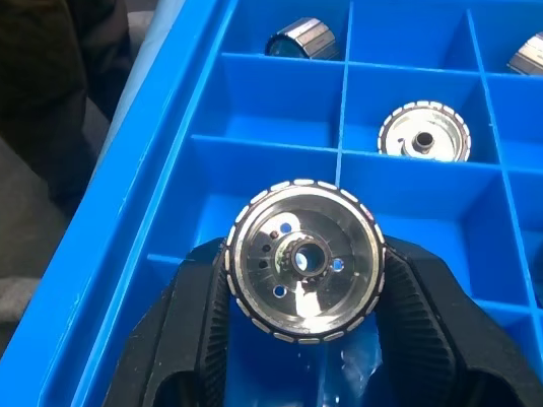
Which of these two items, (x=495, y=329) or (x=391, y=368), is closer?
(x=495, y=329)

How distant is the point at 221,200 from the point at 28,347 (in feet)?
0.298

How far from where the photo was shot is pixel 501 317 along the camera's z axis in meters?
0.107

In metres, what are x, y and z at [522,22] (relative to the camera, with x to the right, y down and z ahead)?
(0.109, -0.079, 0.178)

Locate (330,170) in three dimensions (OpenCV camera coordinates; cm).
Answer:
(2.1, -1.2, 14.6)

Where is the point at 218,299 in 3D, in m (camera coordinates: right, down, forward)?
(-0.010, 0.019, 0.077)

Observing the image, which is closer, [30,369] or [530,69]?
[30,369]

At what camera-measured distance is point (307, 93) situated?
17.7 cm

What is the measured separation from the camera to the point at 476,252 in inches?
5.68

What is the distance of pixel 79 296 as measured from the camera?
0.094 meters

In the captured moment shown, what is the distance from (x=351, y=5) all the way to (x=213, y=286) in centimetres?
15.5

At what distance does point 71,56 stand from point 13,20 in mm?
115

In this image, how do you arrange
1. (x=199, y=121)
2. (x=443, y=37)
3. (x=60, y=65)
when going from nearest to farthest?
(x=199, y=121)
(x=443, y=37)
(x=60, y=65)

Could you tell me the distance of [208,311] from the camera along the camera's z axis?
0.229 feet

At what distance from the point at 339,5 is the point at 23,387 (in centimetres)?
18.5

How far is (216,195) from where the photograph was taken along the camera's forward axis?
0.543 feet

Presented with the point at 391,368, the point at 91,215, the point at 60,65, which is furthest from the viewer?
the point at 60,65

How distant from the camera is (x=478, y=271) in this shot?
5.51 inches

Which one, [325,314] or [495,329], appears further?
[325,314]

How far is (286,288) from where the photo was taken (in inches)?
3.48

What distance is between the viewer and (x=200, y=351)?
0.202 ft

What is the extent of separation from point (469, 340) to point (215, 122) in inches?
5.25

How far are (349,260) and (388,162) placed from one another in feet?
0.207
